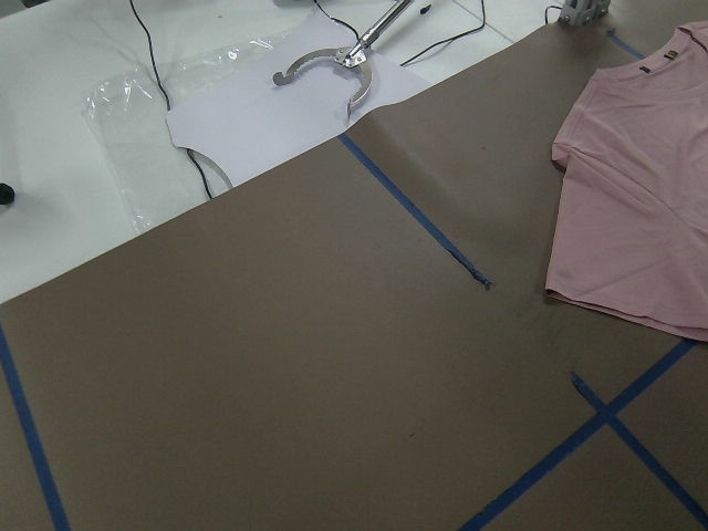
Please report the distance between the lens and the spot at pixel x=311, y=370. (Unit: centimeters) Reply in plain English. The range from the camera to the spot at pixel x=311, y=370 is 45.4 centimeters.
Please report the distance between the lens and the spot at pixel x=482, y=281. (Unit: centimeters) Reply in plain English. The range from the camera to the spot at pixel x=482, y=281 is 49.7 centimeters.
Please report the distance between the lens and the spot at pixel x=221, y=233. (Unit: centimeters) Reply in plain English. The range from the camera to the spot at pixel x=221, y=233 is 53.0 centimeters.
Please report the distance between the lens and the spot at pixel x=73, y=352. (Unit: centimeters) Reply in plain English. The range from the camera to the spot at pixel x=73, y=352 is 46.5 centimeters.
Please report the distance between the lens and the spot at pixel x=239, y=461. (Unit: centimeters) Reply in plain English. The range from the camera to the spot at pixel x=239, y=461 is 41.4 centimeters.
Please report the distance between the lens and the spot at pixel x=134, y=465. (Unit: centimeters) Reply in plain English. The range from the camera to the spot at pixel x=134, y=465 is 41.4 centimeters.
